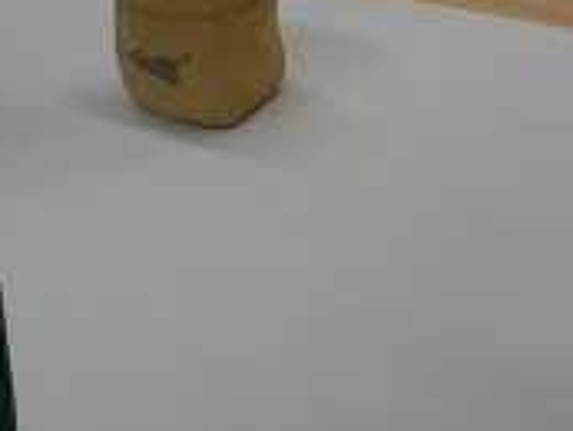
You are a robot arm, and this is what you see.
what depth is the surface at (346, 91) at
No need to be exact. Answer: About 38 centimetres
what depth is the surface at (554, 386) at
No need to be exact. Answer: About 22 centimetres
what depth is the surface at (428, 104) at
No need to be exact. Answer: About 36 centimetres
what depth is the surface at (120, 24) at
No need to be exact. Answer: About 35 centimetres
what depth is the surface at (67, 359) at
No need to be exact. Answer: About 25 centimetres
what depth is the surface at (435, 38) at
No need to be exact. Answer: About 41 centimetres
